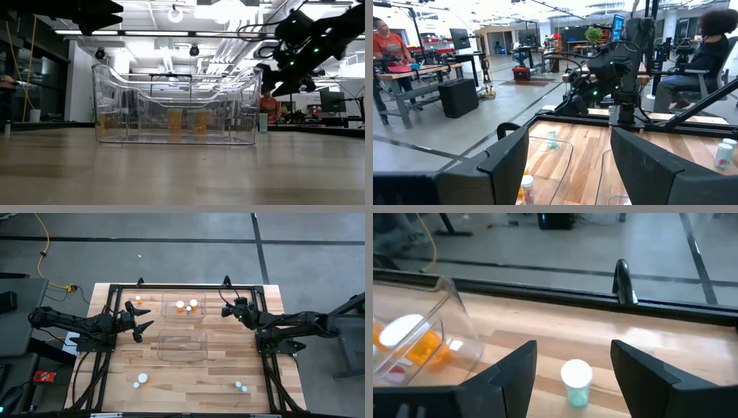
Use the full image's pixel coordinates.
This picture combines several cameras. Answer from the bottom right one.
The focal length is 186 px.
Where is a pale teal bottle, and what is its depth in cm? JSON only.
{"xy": [576, 381], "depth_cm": 16.0}
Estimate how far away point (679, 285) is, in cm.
161.6
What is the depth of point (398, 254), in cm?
243.9
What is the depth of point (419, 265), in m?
2.205
